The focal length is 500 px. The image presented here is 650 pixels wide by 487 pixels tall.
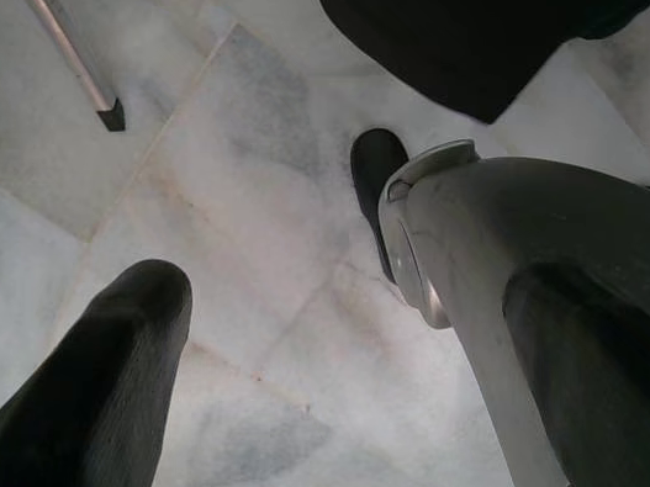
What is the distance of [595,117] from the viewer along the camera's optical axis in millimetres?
558

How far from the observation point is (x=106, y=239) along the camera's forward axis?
596 mm

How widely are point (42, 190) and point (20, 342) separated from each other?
0.207 meters

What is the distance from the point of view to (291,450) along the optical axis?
63.3cm

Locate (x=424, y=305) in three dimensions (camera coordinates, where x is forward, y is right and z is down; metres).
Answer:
(0.297, 0.060, 0.037)

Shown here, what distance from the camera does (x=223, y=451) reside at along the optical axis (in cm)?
63.8

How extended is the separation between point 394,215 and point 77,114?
0.441 m

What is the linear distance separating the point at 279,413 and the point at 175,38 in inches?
18.43

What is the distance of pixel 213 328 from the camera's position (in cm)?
61.4

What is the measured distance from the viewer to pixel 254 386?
62.7cm

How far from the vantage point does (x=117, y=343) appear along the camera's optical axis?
6.8cm

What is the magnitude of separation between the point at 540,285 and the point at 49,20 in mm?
484

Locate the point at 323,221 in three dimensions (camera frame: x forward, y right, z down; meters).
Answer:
(0.588, -0.001, -0.026)

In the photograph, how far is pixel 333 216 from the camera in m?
0.587

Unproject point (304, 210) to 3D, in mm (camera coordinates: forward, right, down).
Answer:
(586, -25, -39)

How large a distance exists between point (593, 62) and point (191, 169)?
462 millimetres

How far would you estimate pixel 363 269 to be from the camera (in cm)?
59.6

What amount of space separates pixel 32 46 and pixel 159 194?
0.699ft
